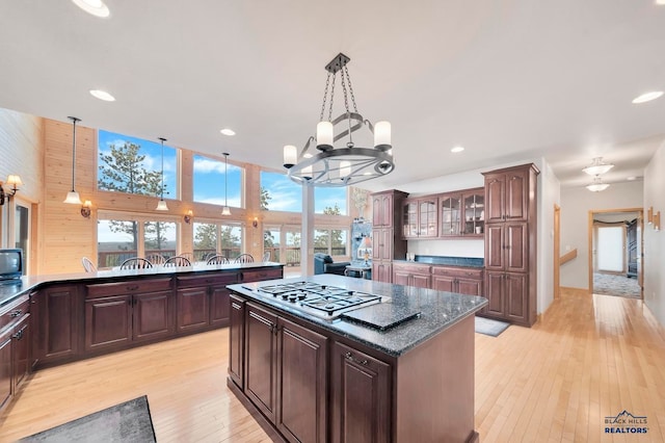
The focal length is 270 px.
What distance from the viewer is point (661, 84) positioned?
2.34 m

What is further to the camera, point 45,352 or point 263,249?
point 263,249

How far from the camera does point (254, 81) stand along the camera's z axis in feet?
7.75

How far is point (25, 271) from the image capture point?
15.5 feet

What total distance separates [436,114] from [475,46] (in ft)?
3.63

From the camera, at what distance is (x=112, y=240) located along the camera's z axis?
697 centimetres

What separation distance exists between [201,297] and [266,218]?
6.06 metres

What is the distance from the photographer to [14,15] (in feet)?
5.38

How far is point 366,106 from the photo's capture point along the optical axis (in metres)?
2.76

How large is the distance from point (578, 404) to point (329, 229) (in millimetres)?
10037

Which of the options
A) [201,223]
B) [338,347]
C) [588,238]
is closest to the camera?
[338,347]

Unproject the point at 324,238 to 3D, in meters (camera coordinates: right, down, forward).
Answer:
(-0.34, 0.75, 11.98)

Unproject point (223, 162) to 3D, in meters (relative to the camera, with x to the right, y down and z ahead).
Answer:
(-3.55, -1.92, 8.95)

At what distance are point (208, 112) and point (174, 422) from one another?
285cm

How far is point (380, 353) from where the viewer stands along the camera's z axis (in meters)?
1.27

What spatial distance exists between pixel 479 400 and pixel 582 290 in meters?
6.69

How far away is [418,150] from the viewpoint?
4.20m

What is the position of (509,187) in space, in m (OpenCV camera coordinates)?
(2.84, -0.54, 4.39)

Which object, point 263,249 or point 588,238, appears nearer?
point 588,238

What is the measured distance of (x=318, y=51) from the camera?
195 centimetres

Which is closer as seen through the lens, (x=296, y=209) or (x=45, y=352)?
(x=45, y=352)

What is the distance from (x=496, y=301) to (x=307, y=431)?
158 inches

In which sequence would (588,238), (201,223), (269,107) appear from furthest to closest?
1. (201,223)
2. (588,238)
3. (269,107)
